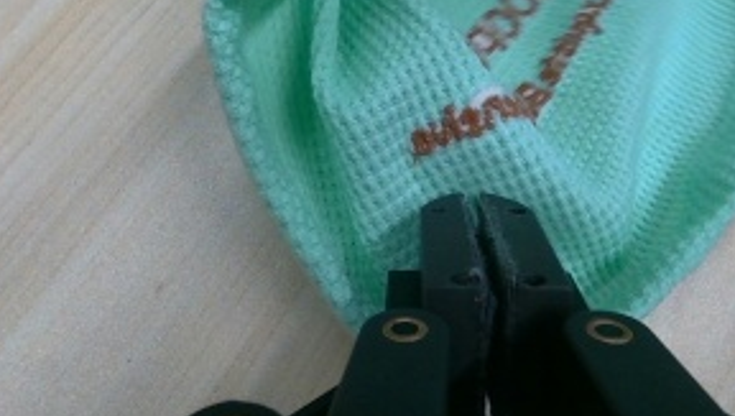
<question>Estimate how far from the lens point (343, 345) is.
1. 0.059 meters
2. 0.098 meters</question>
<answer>2. 0.098 meters</answer>
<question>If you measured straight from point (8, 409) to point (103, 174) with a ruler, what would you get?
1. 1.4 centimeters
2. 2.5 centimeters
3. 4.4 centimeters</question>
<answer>3. 4.4 centimeters</answer>
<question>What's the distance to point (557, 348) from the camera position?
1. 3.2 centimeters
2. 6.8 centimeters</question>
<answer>2. 6.8 centimeters</answer>
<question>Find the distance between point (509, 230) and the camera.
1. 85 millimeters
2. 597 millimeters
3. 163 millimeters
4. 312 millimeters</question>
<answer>1. 85 millimeters</answer>
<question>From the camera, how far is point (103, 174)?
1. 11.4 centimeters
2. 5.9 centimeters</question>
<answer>1. 11.4 centimeters</answer>
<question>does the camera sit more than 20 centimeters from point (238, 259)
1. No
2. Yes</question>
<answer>1. No</answer>
